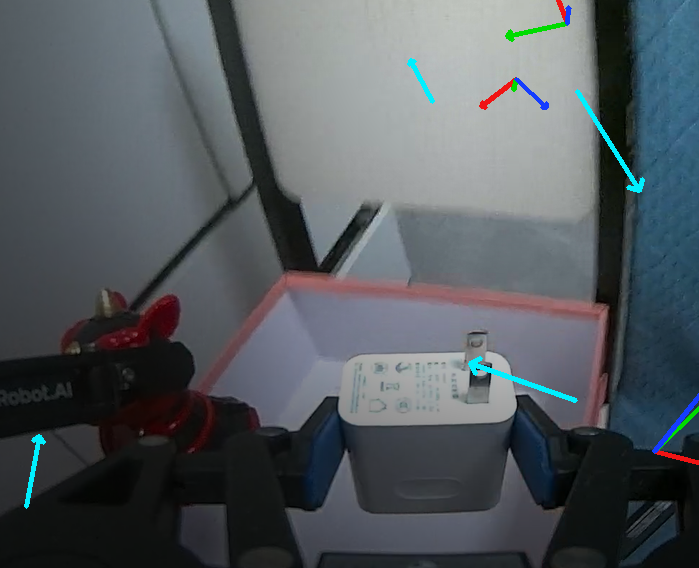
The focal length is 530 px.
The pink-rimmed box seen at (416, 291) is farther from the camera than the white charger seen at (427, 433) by 0.347 m.
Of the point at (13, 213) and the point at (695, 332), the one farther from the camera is the point at (13, 213).
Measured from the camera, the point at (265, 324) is 0.526 m away.
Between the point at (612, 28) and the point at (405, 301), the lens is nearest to the point at (612, 28).
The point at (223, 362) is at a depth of 0.480 m.
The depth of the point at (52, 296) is 0.482 m.
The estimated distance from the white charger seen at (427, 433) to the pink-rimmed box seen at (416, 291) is 0.351 m.
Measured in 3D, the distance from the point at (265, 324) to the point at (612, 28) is 0.402 m.
